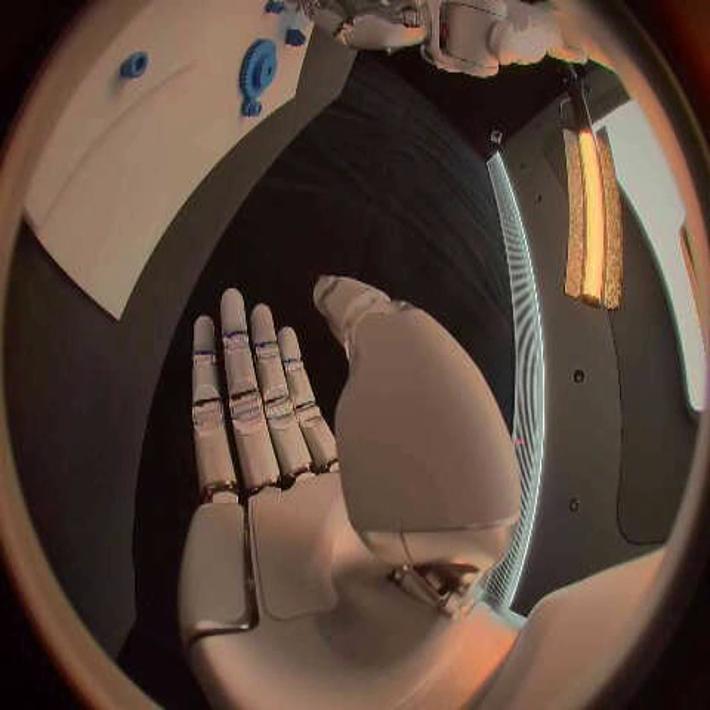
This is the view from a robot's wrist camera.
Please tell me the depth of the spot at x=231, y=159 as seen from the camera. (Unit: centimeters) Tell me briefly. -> I'd estimate 19.0 cm.
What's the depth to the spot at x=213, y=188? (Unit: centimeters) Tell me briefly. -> That's 18.8 cm.
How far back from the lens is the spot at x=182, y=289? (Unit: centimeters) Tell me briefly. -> Depth: 21.9 cm.
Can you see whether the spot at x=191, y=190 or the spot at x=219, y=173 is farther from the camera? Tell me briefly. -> I'd go with the spot at x=219, y=173.
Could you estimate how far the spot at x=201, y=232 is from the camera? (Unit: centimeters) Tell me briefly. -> Its depth is about 21.1 cm.
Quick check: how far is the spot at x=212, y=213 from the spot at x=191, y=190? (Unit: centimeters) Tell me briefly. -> About 7.3 cm apart.
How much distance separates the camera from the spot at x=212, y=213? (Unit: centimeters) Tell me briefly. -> Depth: 21.5 cm.
